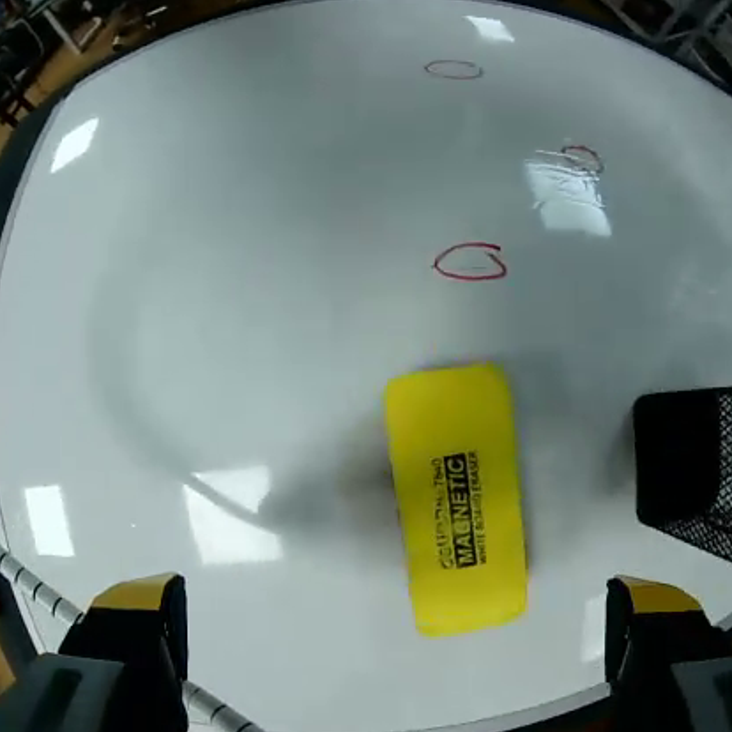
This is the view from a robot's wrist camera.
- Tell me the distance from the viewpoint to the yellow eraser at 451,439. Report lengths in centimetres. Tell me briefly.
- In this image, the depth of the yellow eraser at 451,439 is roughly 14.0 centimetres.
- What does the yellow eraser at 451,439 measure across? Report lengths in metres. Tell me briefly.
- The yellow eraser at 451,439 is roughly 0.048 metres across.
